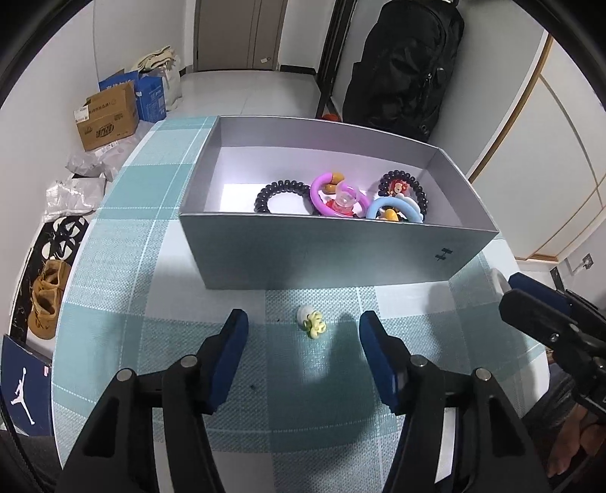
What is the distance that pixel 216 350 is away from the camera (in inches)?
3.19

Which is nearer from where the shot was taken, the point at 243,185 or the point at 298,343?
the point at 298,343

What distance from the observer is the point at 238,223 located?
0.09 meters

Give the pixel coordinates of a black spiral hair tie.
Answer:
(278, 195)

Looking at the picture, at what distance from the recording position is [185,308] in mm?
120

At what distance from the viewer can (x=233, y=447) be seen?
8.4cm

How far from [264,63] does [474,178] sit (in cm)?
228.5

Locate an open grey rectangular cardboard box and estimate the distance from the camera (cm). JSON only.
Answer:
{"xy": [322, 254], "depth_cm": 11.0}

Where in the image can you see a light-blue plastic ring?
[396,204]

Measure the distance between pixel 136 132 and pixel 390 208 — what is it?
107.7 cm

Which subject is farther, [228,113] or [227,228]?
[228,113]

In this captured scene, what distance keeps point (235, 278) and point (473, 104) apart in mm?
508

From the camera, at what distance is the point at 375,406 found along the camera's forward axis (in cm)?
10.7

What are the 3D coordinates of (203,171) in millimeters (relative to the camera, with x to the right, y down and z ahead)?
(-52, -46, 109)

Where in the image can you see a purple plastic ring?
(322,193)

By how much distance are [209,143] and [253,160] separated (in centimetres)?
5.4

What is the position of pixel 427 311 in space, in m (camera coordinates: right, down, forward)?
(0.088, 0.037, 0.145)

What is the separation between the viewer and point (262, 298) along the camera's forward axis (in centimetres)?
13.3

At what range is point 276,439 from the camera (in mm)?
91

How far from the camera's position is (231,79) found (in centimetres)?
147.9

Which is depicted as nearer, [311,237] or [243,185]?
[311,237]
